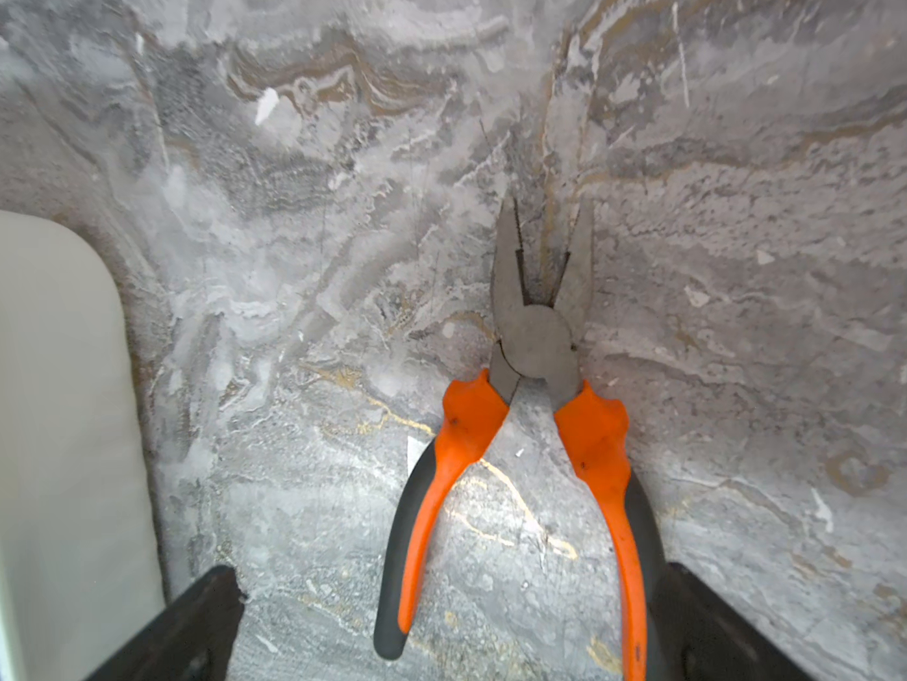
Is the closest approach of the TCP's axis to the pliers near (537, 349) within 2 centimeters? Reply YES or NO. NO.
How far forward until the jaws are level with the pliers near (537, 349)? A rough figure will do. 2 inches.
